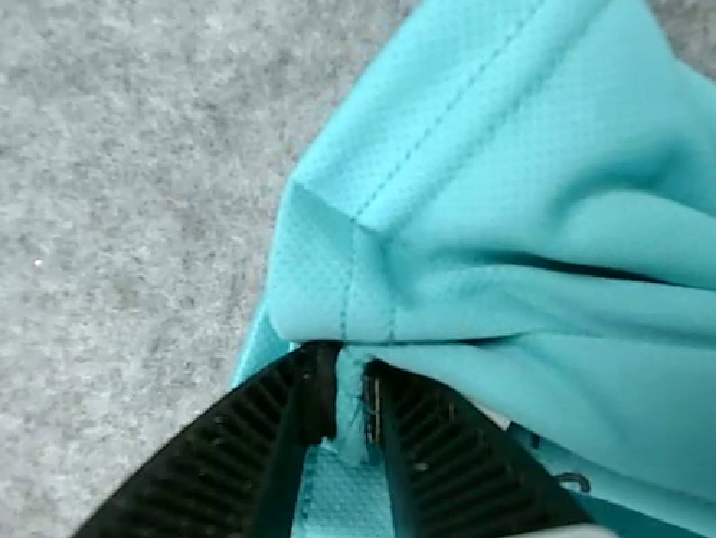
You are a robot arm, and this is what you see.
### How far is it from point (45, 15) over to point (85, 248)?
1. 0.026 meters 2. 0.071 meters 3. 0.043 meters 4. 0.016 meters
3. 0.043 meters

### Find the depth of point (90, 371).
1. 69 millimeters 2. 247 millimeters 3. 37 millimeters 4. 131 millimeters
4. 131 millimeters

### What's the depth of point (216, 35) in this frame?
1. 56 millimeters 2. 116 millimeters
2. 116 millimeters

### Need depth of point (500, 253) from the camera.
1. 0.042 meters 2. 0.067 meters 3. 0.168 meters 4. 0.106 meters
4. 0.106 meters

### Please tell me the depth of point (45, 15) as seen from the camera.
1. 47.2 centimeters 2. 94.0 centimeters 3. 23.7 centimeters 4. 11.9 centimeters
4. 11.9 centimeters

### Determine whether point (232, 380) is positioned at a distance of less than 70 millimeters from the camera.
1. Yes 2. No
2. No

